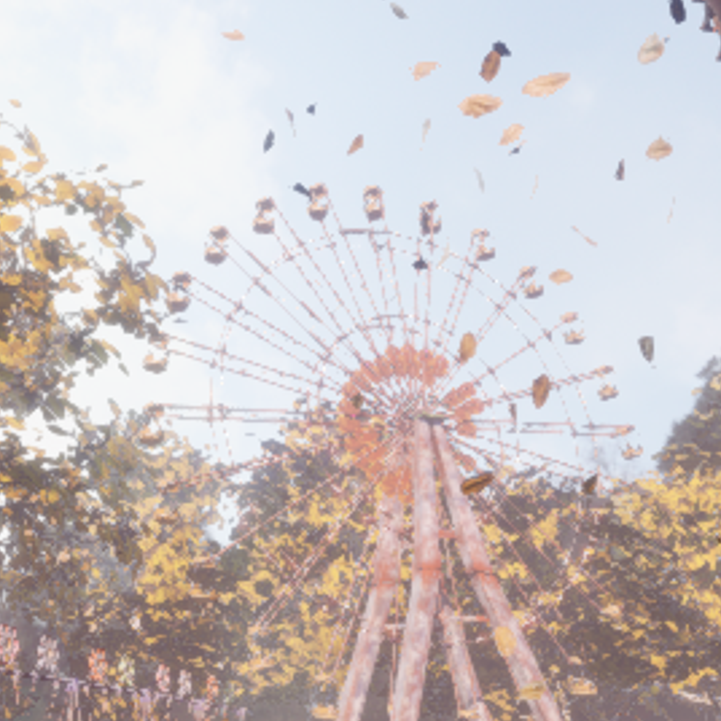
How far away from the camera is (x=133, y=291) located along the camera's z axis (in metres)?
32.4

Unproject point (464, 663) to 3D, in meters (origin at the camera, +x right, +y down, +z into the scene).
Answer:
(6.91, 22.38, 65.41)

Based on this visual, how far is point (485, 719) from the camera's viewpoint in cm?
6471

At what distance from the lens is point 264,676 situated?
6099 centimetres

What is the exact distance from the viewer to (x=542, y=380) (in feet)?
37.9

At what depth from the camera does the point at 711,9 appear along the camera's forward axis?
18396 millimetres

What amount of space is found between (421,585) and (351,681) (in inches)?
357

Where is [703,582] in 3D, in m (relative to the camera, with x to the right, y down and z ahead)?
(20.92, 14.18, 59.11)

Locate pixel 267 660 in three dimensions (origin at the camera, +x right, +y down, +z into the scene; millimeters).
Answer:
(-6393, 19336, 54844)

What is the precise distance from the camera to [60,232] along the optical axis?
31.2 m

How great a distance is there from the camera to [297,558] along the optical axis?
6848 centimetres

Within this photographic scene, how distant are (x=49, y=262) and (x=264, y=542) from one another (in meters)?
43.7

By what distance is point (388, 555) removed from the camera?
214 ft

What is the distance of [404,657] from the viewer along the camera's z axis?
5620 cm
